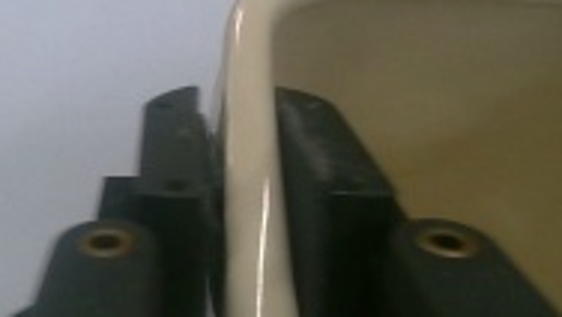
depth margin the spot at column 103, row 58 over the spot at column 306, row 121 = 12.9 cm
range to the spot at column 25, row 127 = 20.5 cm
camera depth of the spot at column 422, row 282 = 7.0 cm
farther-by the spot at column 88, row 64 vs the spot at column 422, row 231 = 14.4 cm
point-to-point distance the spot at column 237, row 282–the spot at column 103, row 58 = 16.3 cm
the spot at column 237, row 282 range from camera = 8.2 cm
